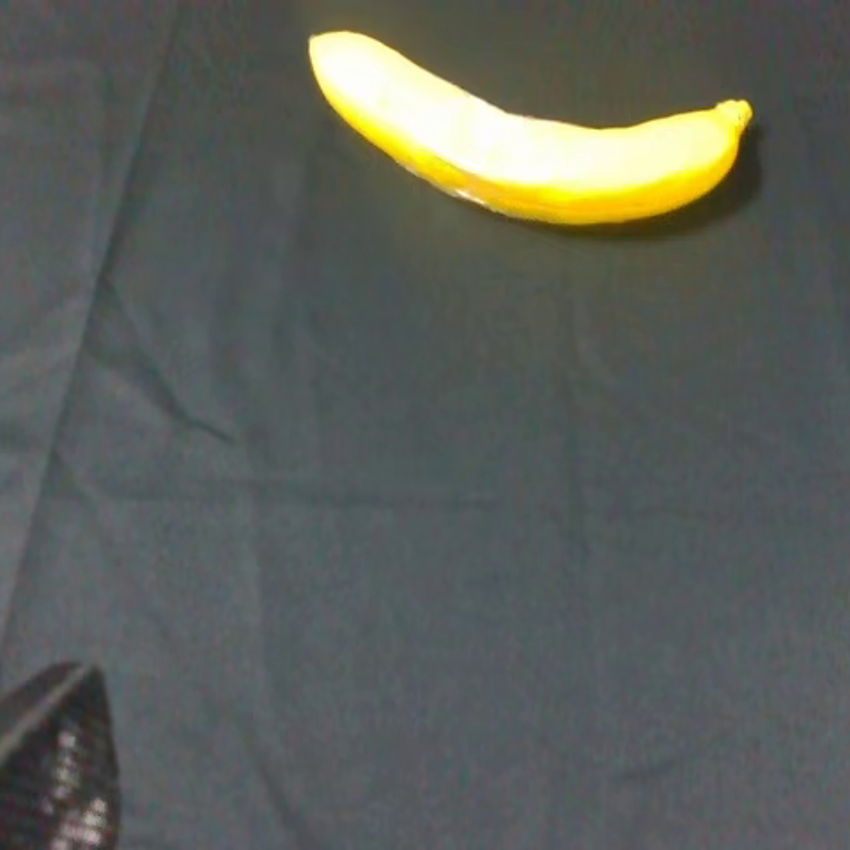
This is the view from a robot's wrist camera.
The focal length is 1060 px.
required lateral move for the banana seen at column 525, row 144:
right
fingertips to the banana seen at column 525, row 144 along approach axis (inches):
13.2
